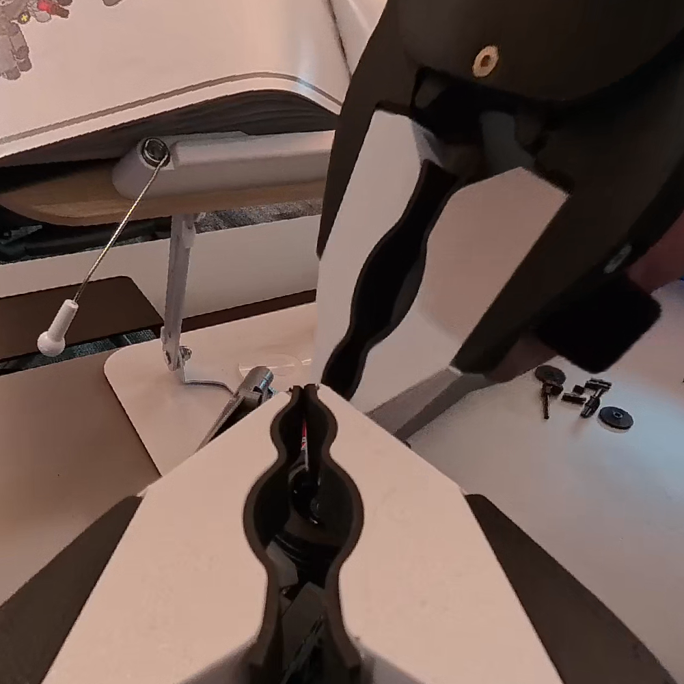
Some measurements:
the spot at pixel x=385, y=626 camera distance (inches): 3
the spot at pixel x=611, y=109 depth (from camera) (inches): 4
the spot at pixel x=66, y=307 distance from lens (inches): 9
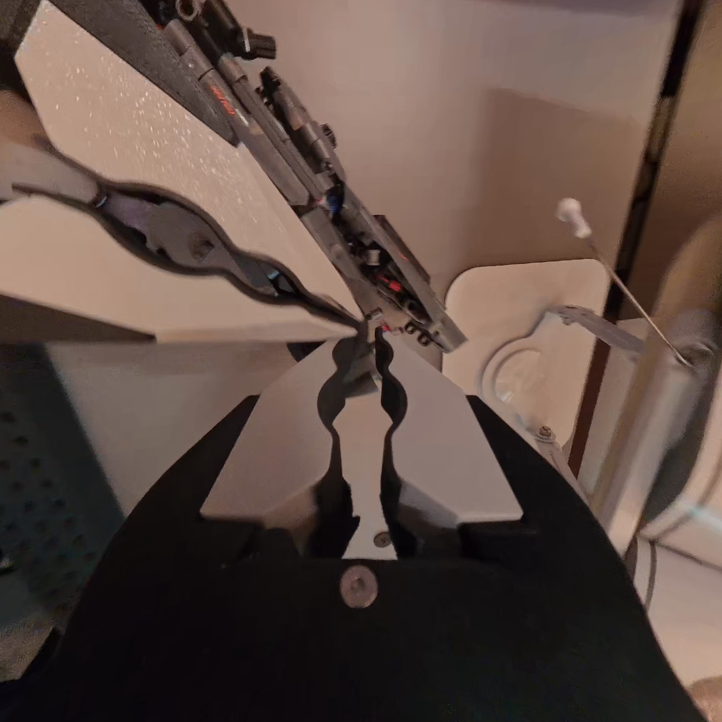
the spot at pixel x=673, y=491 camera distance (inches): 6
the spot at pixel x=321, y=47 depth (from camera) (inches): 8
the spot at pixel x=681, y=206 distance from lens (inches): 12
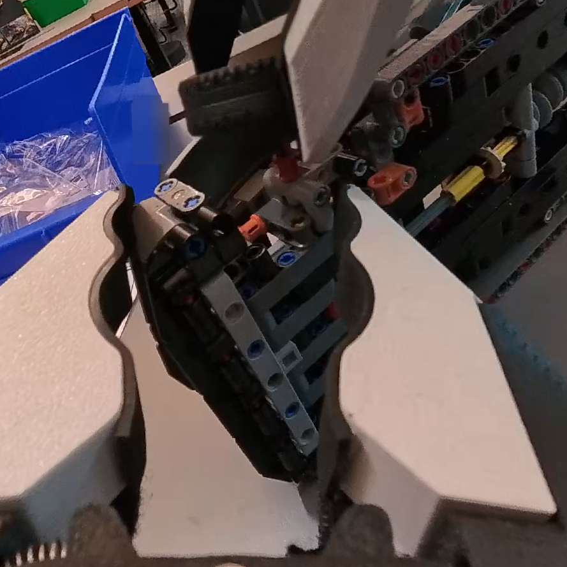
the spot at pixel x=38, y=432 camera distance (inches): 3
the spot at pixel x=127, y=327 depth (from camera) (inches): 12
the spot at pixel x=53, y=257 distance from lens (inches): 4
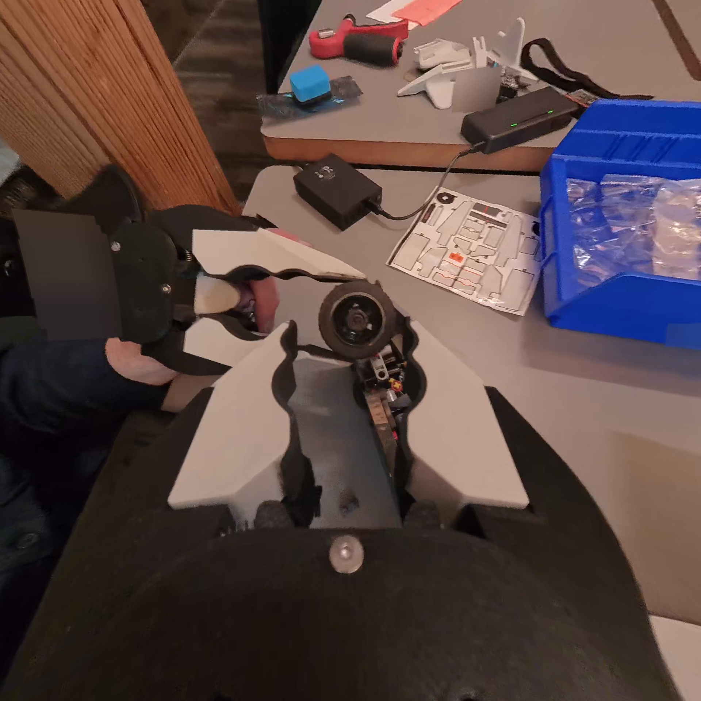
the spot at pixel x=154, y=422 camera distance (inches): 11
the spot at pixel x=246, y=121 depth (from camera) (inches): 68
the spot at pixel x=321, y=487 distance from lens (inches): 10
